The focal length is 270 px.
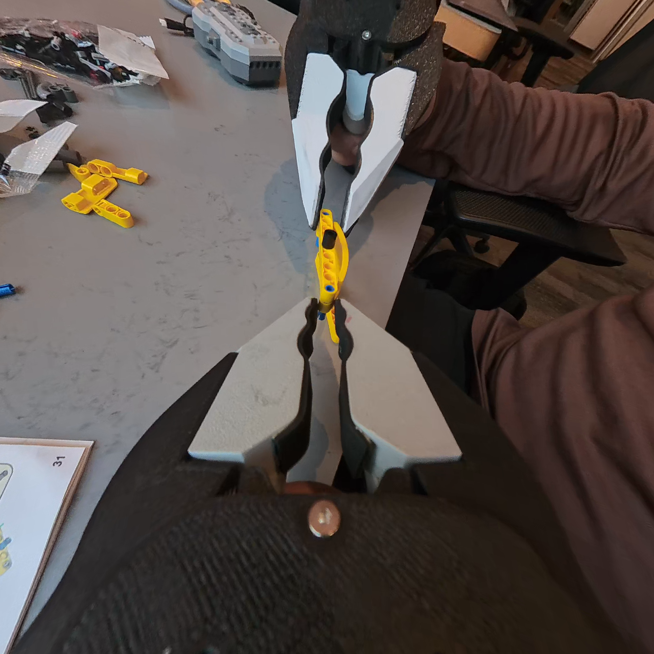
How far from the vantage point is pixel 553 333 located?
0.272 meters

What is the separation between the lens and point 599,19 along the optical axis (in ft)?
13.890

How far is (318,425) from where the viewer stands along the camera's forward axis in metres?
0.151

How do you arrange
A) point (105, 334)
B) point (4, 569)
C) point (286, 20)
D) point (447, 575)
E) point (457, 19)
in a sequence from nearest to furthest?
1. point (447, 575)
2. point (4, 569)
3. point (105, 334)
4. point (457, 19)
5. point (286, 20)

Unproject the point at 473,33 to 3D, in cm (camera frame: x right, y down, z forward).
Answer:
(21.2, -42.3, 39.6)

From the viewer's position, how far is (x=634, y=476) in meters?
0.168

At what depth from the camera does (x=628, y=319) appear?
22.7 cm

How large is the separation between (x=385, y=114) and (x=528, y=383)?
9.43 inches

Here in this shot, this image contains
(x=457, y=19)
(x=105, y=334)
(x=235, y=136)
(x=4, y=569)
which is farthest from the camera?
(x=457, y=19)

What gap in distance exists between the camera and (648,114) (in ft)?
0.835

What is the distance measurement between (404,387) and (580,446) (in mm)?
200

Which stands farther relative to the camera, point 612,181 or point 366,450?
point 612,181

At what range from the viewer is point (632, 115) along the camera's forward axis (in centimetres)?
25.7

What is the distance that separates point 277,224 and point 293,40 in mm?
107

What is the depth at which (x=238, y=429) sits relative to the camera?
0.070m

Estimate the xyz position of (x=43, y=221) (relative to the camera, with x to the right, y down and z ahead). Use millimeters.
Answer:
(-172, -64, 167)

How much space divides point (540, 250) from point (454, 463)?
0.408 m

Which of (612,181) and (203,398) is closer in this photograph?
(203,398)

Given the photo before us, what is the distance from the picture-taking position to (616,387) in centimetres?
19.3

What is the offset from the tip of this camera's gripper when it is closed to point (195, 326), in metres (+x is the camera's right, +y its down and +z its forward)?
(-0.077, 0.014, 0.008)

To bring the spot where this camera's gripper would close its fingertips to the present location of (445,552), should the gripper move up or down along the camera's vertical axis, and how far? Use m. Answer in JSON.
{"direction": "down", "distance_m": 0.053}

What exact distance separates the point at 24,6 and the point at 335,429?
48.8cm

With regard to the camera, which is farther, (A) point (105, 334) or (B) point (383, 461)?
(A) point (105, 334)

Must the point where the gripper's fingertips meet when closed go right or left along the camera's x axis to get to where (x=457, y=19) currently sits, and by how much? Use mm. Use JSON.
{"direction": "right", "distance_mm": 186}

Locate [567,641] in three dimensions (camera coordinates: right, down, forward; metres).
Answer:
(0.033, 0.043, 0.038)

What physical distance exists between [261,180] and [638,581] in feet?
1.203

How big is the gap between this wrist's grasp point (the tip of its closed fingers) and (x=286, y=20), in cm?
54.0
